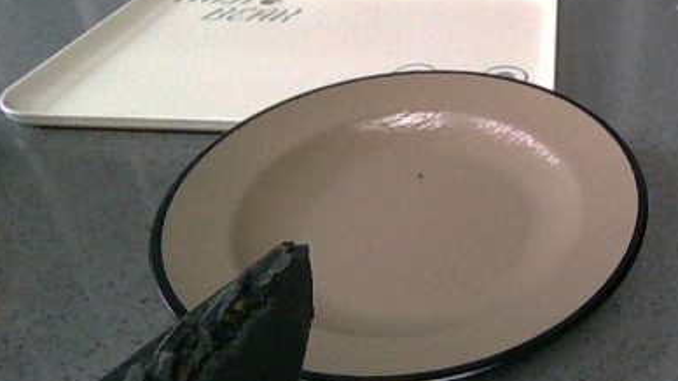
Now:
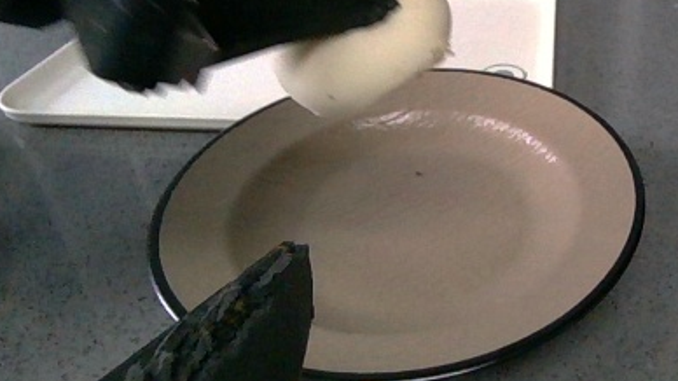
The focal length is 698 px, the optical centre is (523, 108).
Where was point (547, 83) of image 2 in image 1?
[549, 84]
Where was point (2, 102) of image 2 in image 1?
[3, 103]
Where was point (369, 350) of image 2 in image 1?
[372, 353]
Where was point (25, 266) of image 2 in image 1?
[26, 268]
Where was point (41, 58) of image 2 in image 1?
[42, 59]
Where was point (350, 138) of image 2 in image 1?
[352, 140]
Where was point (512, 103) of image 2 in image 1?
[514, 106]
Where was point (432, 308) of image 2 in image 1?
[434, 310]
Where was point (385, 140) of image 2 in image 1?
[387, 142]
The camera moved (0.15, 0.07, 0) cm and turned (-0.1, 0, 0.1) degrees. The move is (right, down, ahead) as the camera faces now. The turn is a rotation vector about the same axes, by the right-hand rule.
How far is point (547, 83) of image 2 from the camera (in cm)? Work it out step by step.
Same point in image 1: (549, 84)
Lens distortion: small
Without the rotation = (549, 84) rotated by (0.1, 0, -0.1) degrees = (549, 83)
Parallax in x = 549 - 547 = 2 px, too small to triangulate
Depth by eye ≈ 50.5 cm
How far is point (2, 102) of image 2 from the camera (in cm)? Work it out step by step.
Same point in image 1: (3, 103)
Lens distortion: small
Without the rotation = (3, 103) rotated by (0.1, 0, -0.1) degrees = (3, 103)
Parallax in x = 3 - 2 = 1 px, too small to triangulate
Depth by eye ≈ 45.9 cm
